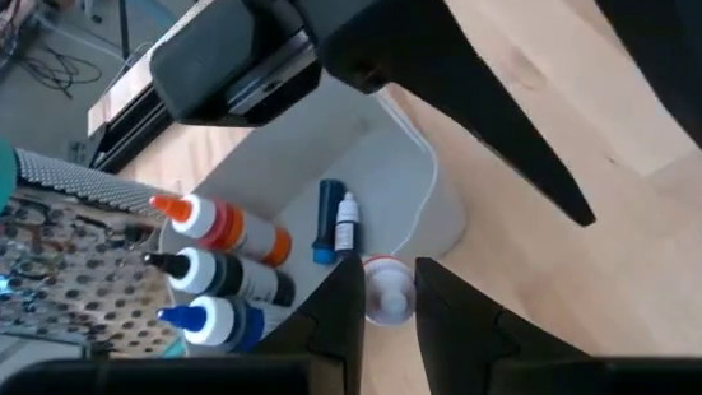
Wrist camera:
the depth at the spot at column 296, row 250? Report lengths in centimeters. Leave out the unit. 34.2
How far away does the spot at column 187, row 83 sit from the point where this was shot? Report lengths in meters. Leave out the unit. 0.099
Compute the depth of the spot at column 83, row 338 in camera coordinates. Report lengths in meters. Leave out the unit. 0.318
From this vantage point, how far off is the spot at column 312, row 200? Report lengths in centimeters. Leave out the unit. 34.9
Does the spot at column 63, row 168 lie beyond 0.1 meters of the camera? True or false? True.
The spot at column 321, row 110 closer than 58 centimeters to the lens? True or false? True.
